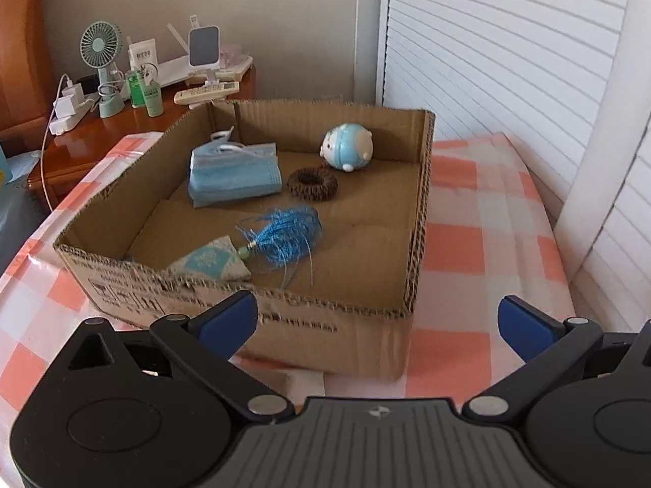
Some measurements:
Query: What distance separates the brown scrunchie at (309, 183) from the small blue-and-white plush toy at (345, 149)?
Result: 5 centimetres
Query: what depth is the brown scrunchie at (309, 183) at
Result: 35 centimetres
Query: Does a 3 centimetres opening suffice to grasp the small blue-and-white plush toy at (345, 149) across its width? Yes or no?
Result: No
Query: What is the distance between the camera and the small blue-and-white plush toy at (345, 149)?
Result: 35 centimetres
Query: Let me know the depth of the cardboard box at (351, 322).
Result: 18 centimetres
